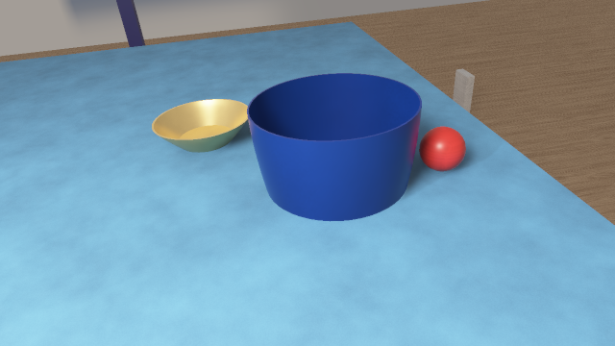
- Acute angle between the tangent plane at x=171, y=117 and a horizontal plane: 51 degrees
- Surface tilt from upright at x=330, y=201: 7 degrees
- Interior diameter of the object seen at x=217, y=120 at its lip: 10.9 cm
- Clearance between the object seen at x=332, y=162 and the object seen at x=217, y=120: 5.0 cm
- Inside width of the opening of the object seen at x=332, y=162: 14.9 cm
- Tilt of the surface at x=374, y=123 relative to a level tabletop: 83 degrees
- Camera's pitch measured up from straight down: 59 degrees
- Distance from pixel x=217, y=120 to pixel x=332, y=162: 25.7 cm
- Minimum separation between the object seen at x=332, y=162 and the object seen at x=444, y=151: 0.9 cm
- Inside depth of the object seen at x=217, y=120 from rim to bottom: 2.5 cm
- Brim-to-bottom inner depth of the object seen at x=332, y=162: 7.6 cm
